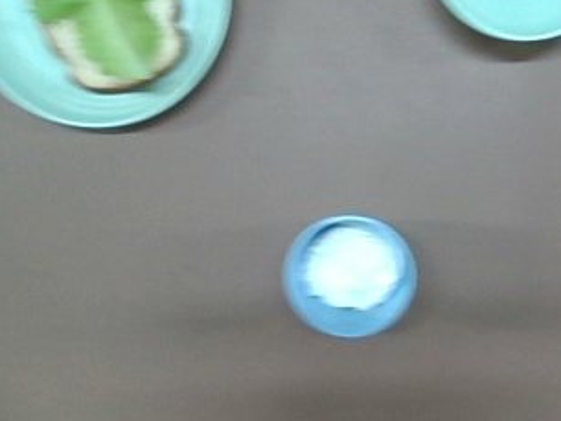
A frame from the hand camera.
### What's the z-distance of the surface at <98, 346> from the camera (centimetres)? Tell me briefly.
The depth of the surface at <98, 346> is 59.2 cm.

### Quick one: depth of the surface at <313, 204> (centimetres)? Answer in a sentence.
From the lens, the surface at <313, 204> is about 55.5 cm away.

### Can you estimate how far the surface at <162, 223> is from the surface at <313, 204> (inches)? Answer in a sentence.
The direct distance between the surface at <313, 204> and the surface at <162, 223> works out to 4.7 in.

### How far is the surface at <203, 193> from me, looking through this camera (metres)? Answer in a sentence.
The z-distance from the camera to the surface at <203, 193> is 0.568 m.

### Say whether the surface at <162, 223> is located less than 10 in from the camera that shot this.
No.

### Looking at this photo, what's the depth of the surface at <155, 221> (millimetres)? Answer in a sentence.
The range from the camera to the surface at <155, 221> is 576 mm.

